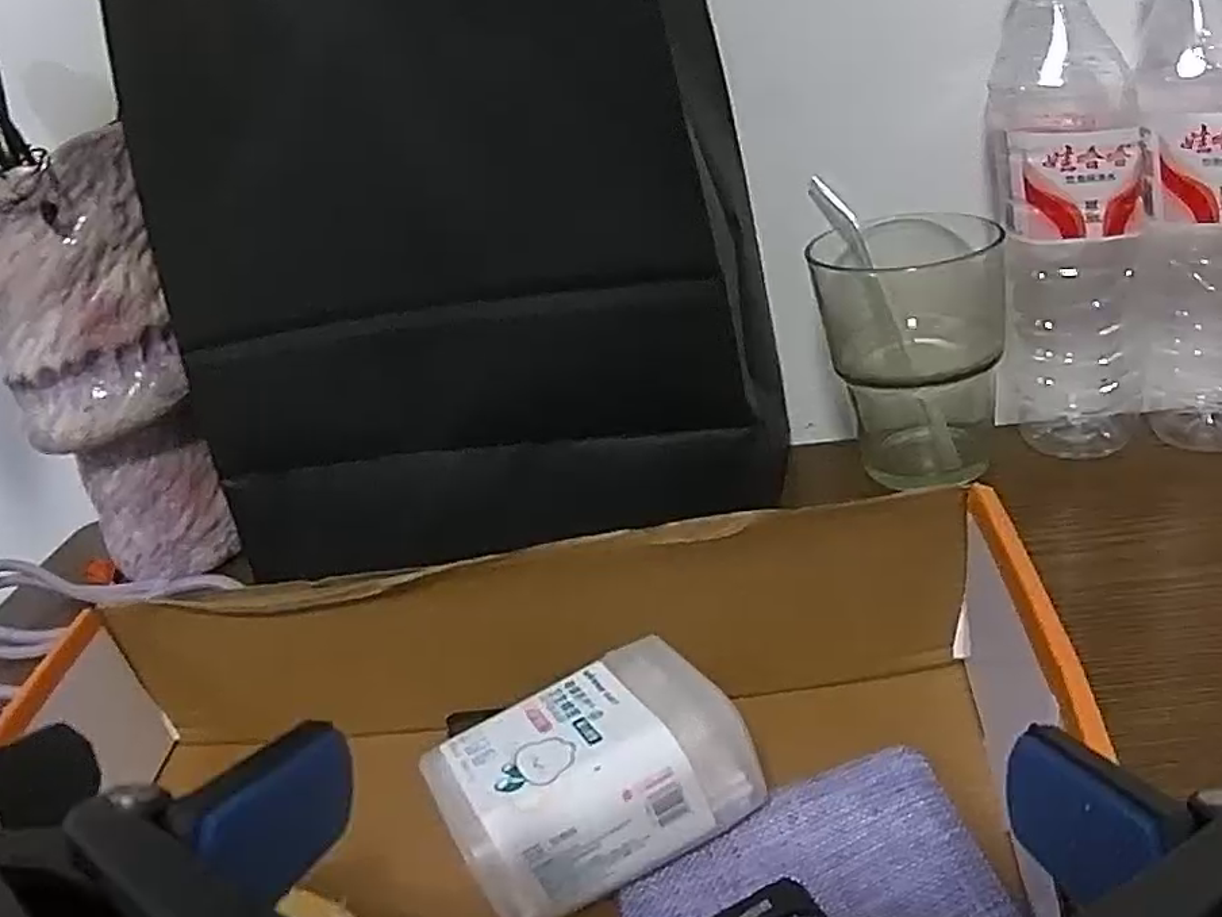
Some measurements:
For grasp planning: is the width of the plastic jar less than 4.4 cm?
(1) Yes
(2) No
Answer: (2) No
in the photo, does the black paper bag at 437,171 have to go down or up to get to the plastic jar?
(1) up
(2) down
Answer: (2) down
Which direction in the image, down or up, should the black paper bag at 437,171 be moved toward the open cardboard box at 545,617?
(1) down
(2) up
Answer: (1) down
